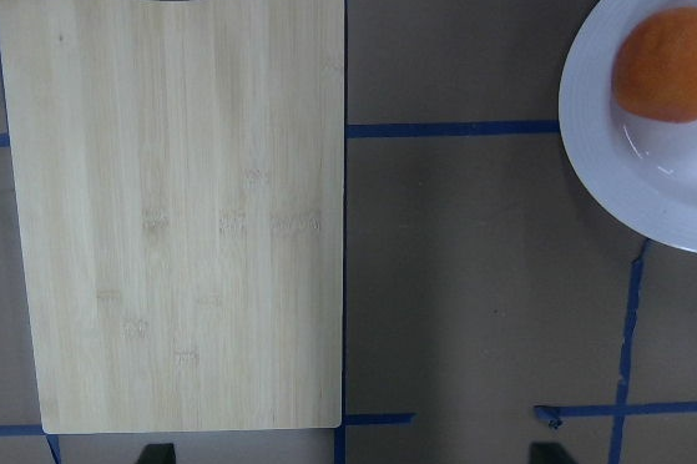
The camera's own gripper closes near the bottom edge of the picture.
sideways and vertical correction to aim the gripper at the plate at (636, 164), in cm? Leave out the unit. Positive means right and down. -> +24.0, -9.1
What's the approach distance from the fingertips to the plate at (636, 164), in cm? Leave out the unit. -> 29.5
